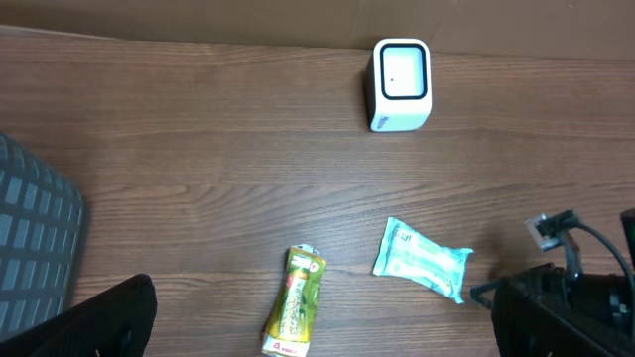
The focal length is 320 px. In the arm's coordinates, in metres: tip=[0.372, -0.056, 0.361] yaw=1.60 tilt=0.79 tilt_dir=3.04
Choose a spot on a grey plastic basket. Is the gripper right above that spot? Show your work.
Grey plastic basket: at (43, 206)
Spot straight below the gripper: (282, 289)
Error right in the picture ≈ -0.251 m
Error up in the picture ≈ 0.077 m
Picture right, in the arm's axes = (cos(yaw), sin(yaw)) = (cos(1.60), sin(1.60)) = (-0.029, 1.000)
Picture up, in the arm's axes = (-sin(yaw), cos(yaw)) = (-1.000, -0.029)
Move = error right × picture right + error up × picture up = -0.251 × (-0.029, 1.000) + 0.077 × (-1.000, -0.029) = (-0.070, -0.253) m
Goal = tip + move = (0.372, -0.056) + (-0.070, -0.253) = (0.302, -0.309) m
Length of the move = √((-0.070)² + (-0.253)²) = 0.263 m
Lined up (within 0.02 m)? 0.263 ≥ 0.02, so no
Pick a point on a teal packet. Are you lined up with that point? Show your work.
Teal packet: at (413, 258)
Spot straight below the gripper: (282, 289)
Error right in the picture ≈ 0.188 m
Error up in the picture ≈ 0.045 m
Picture right, in the arm's axes = (cos(yaw), sin(yaw)) = (cos(1.60), sin(1.60)) = (-0.029, 1.000)
Picture up, in the arm's axes = (-sin(yaw), cos(yaw)) = (-1.000, -0.029)
Move = error right × picture right + error up × picture up = 0.188 × (-0.029, 1.000) + 0.045 × (-1.000, -0.029) = (-0.050, 0.187) m
Goal = tip + move = (0.372, -0.056) + (-0.050, 0.187) = (0.322, 0.131) m
Length of the move = √((-0.050)² + 0.187²) = 0.194 m
Lined up (within 0.02 m)? 0.194 ≥ 0.02, so no
